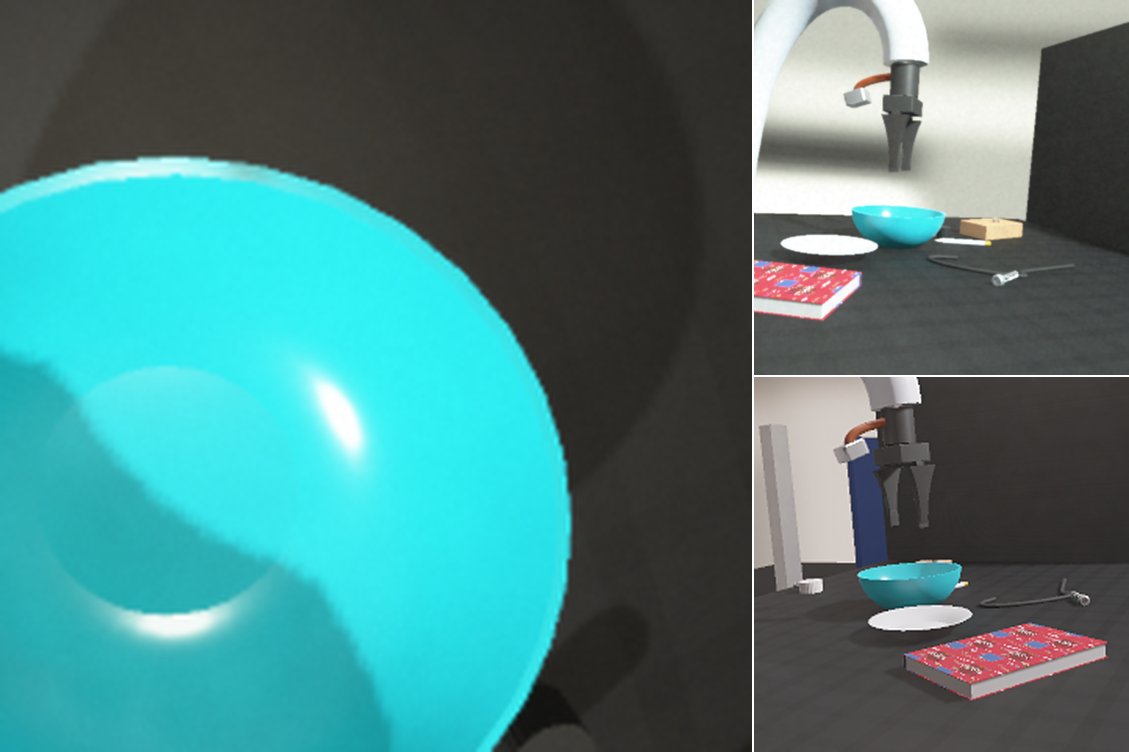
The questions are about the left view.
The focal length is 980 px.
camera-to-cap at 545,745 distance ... 26 centimeters
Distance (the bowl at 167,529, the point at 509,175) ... 13 centimeters
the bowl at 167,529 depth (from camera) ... 24 centimeters
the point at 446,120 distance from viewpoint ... 24 centimeters
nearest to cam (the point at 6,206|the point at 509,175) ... the point at 6,206
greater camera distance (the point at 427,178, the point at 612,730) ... the point at 612,730
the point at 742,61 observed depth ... 26 centimeters
